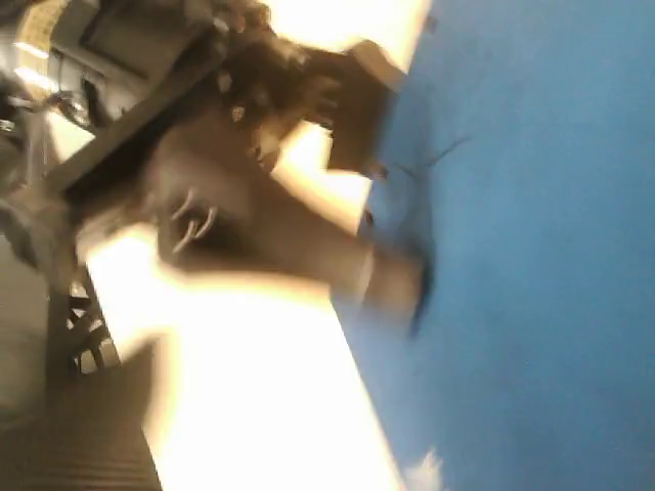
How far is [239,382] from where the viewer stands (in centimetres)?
35.1

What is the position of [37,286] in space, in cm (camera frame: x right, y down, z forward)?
(-26.2, 5.6, 46.2)

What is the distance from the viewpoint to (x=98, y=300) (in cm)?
41.5

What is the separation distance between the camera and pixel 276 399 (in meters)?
0.34

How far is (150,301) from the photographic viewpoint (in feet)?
1.29

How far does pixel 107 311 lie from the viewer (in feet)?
1.34

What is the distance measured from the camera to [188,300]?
1.246 feet

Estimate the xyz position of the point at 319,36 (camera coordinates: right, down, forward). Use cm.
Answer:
(-0.5, -14.3, 38.5)

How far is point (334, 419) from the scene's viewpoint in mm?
321

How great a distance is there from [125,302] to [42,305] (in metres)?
0.12

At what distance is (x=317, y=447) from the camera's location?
0.32 metres

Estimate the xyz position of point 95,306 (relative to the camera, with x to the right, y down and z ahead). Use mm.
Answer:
(-191, 68, 421)

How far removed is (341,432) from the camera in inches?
12.53
